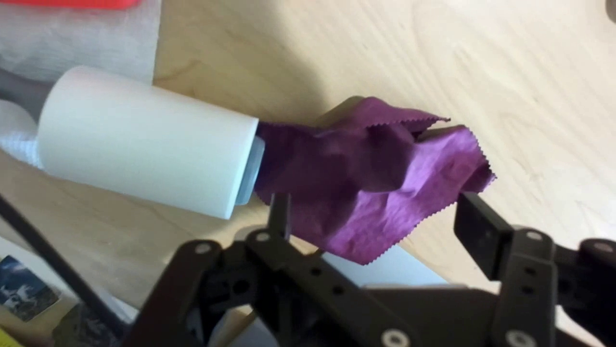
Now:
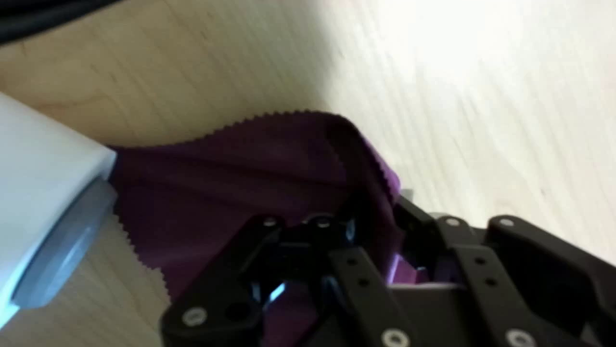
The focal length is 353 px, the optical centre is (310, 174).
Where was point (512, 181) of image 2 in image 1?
[508, 98]
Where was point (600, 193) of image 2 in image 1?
[587, 90]
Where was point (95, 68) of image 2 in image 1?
[227, 93]
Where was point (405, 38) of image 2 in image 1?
[406, 23]
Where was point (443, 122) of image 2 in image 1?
[445, 70]
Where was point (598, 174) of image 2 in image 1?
[582, 76]
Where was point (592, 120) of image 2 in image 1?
[567, 38]
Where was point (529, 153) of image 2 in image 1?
[518, 75]
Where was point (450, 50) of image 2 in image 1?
[440, 21]
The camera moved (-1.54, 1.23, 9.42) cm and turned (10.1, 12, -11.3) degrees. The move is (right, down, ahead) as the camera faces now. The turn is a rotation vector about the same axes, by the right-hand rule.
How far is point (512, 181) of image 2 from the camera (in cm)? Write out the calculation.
Match in image 1: (508, 98)
Lens distortion: small
With the camera's turn undone = (508, 98) rotated by (-10.1, -12, 11.3) degrees = (422, 194)
Shift in x = 422 - 512 = -90 px
Pixels from centre = 422 - 310 = 112 px
Depth = (focal length * move right - pixels from centre * move ahead) / shift = (353 * (-1.54) - 112 * 9.42) / (-90) = (-543.62 - 1055.04) / (-90) = -1598.66 / (-90) = 17.8 cm
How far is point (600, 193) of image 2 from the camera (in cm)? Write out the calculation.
Match in image 1: (587, 90)
Lens distortion: small
With the camera's turn undone = (587, 90) rotated by (-10.1, -12, 11.3) degrees = (484, 201)
Shift in x = 484 - 600 = -116 px
Pixels from centre = 484 - 310 = 174 px
Depth = (focal length * move right - pixels from centre * move ahead) / shift = (353 * (-1.54) - 174 * 9.42) / (-116) = (-543.62 - 1639.08) / (-116) = -2182.7 / (-116) = 18.8 cm
